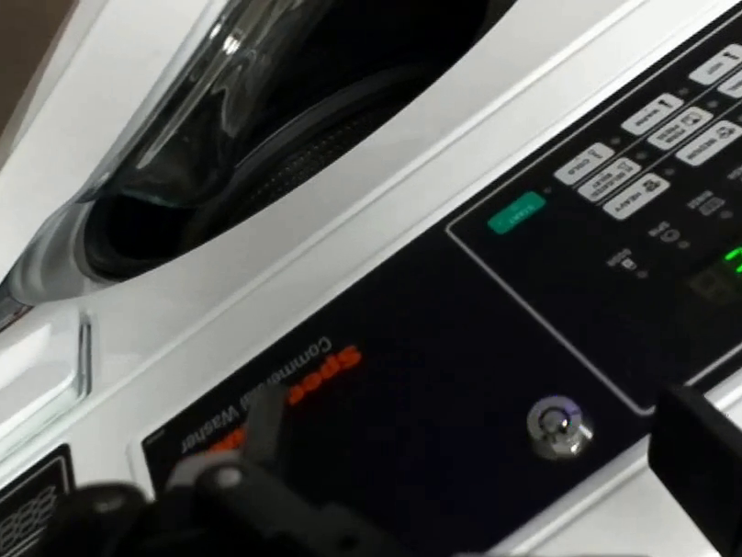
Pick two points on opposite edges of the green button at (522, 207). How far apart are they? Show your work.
Physical size ~ 2.4 cm
Edges: (492, 230), (539, 196)
Size in the image = sqrt((539 - 492)**2 + (230 - 196)**2) = 58 px
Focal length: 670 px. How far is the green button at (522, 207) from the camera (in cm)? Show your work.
Distance = focal length * physical size / size in the image = 670 * 2.4 / 58 = 27.7 cm
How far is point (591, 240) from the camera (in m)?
0.254
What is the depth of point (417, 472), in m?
0.227
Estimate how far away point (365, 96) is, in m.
0.791
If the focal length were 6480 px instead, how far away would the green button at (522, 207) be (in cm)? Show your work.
Distance = focal length * physical size / size in the image = 6480 * 2.4 / 58 = 268.1 cm
